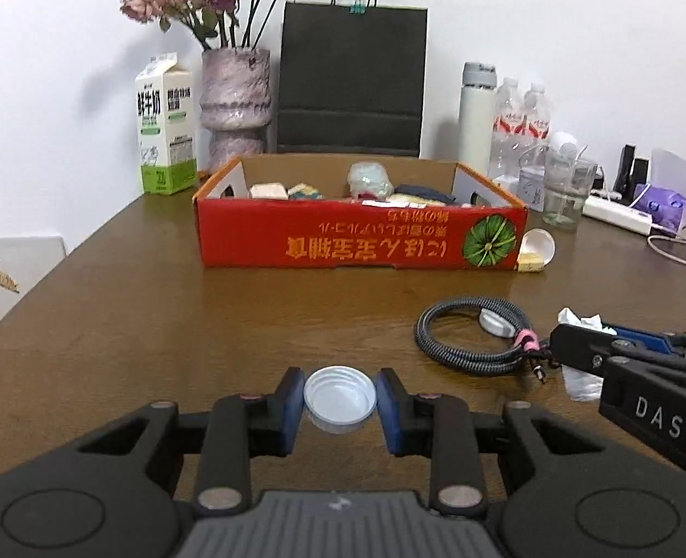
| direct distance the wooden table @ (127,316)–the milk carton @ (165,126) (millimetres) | 380 |
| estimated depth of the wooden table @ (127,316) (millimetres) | 306 |
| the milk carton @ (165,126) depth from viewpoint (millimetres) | 561 |
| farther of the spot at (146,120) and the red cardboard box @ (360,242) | spot at (146,120) |
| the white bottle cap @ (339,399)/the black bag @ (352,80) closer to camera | white bottle cap |
